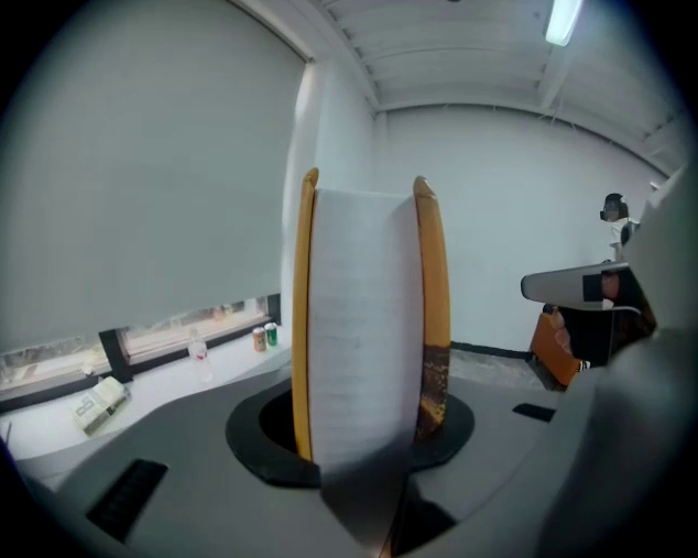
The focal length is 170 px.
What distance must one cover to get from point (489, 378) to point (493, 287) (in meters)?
0.84

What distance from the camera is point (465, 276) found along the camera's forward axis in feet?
4.76

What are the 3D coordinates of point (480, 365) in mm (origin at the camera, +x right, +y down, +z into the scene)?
(1223, 811, 1201)

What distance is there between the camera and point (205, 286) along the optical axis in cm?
60.8

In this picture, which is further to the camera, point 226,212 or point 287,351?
point 287,351

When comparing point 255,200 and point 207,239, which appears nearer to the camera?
point 207,239

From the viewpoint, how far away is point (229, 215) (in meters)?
0.67

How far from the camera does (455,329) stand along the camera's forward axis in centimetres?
153.0

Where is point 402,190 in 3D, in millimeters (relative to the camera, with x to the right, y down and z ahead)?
(575, -952, 1624)

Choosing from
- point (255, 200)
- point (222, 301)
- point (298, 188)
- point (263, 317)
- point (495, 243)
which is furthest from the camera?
point (495, 243)

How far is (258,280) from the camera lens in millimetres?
871

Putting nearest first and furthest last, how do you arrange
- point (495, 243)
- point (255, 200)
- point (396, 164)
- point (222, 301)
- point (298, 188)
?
point (222, 301)
point (255, 200)
point (298, 188)
point (495, 243)
point (396, 164)

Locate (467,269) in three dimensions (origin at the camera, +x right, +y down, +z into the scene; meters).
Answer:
(1.165, -0.098, 1.434)

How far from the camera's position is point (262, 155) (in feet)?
2.47

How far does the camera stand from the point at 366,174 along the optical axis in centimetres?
149.9

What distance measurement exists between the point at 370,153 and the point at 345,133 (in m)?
0.59

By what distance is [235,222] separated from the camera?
70.7 centimetres

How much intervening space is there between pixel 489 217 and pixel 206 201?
6.992 feet

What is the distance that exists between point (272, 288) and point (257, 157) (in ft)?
2.52

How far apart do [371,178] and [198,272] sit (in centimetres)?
176.3

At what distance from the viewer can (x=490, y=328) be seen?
1.35 m

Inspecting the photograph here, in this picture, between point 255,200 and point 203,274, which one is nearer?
point 203,274

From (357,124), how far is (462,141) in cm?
113.2
